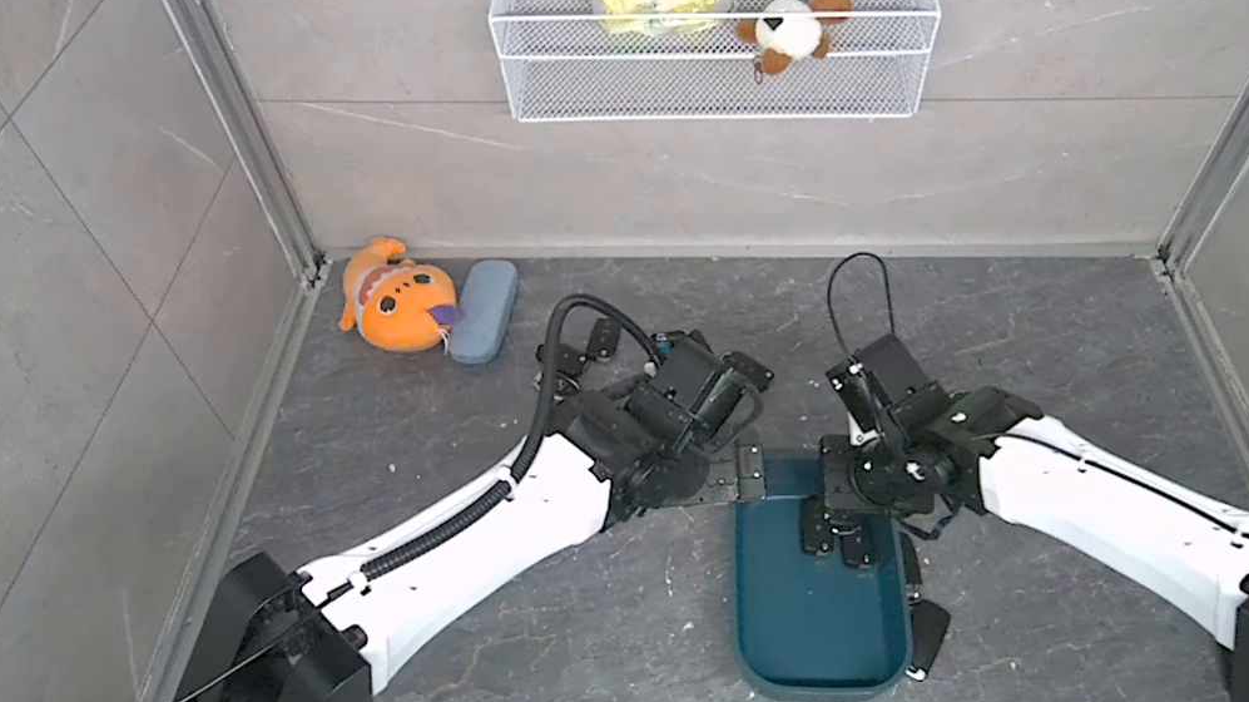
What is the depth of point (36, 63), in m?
0.775
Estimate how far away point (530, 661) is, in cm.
88.9
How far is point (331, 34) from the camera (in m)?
1.027
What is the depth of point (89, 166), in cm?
83.9
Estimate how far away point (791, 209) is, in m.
1.224
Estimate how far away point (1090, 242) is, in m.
1.265
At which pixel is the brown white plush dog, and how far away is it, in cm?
(784, 31), 87.2 cm
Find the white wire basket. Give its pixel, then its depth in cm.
(776, 34), 87.3 cm
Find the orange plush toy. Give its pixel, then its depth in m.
(395, 301), 1.070 m
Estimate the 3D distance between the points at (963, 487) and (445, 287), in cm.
71.7
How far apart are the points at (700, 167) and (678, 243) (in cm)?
13.5
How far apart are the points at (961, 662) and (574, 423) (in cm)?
51.4
